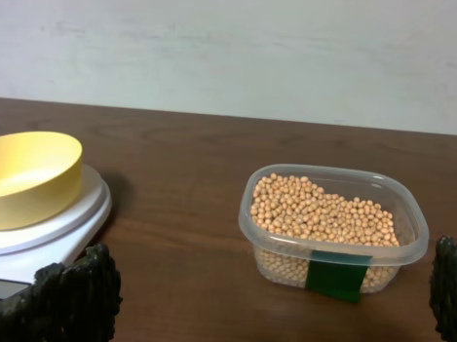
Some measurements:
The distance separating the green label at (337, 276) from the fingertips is 18.7 centimeters.
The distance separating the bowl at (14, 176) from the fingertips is 35.4 centimeters.
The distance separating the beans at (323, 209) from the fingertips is 21.1 centimeters.
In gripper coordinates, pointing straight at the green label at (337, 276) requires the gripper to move down.
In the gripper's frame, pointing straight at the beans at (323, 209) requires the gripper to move down.
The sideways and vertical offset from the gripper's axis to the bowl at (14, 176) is 26.8 centimeters to the left and 7.6 centimeters down.
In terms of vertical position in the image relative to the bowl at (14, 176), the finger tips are further down.
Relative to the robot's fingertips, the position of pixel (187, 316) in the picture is lower.
